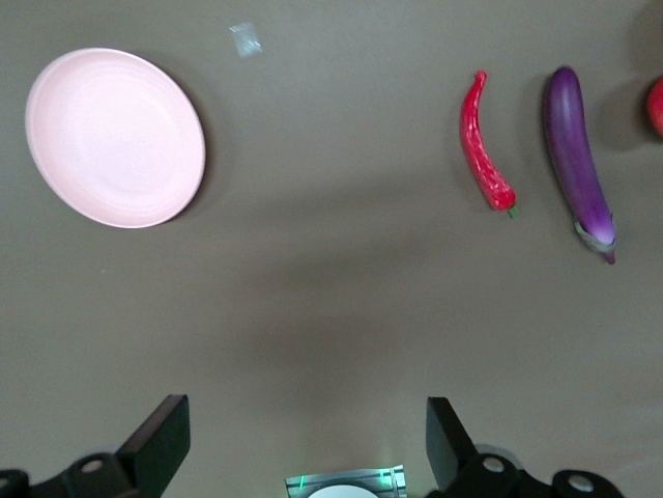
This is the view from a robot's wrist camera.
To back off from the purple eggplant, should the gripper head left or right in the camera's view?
left
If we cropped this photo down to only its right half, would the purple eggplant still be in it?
yes
